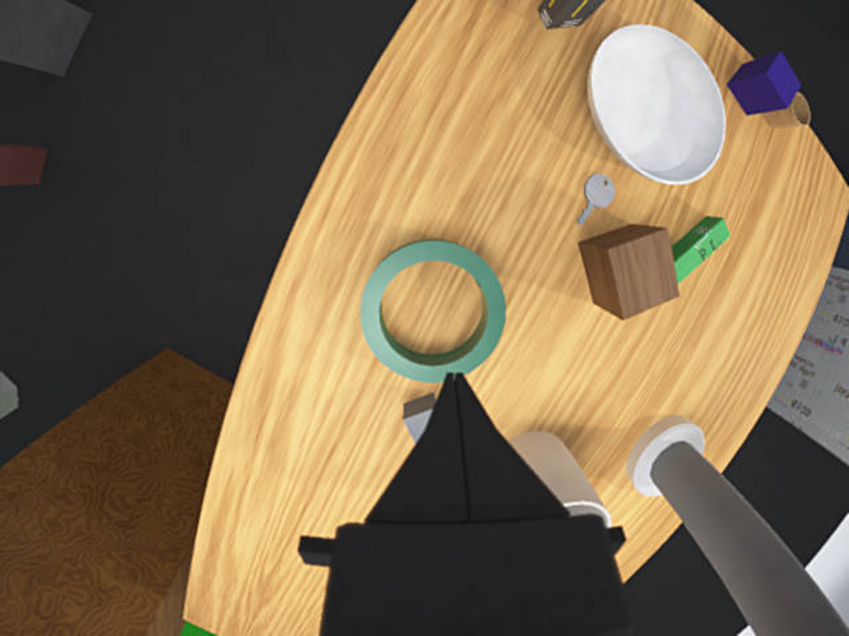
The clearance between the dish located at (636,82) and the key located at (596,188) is 1.7 centimetres.
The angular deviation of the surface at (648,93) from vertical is 90°.
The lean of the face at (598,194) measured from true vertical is 90°.
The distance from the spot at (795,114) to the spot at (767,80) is 8.7 centimetres.
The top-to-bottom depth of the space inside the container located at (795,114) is 3.8 centimetres.
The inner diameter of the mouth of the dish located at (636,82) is 12.8 centimetres.
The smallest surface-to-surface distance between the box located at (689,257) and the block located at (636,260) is 0.7 centimetres.
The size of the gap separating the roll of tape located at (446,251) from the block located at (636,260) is 7.2 centimetres.
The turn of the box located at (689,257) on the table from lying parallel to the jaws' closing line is 37°.
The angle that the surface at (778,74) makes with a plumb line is 89°.
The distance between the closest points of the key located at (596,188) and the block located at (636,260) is 1.3 centimetres.
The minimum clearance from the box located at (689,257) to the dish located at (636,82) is 4.2 centimetres.
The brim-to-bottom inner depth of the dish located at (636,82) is 2.5 centimetres.
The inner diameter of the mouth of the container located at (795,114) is 3.1 centimetres.
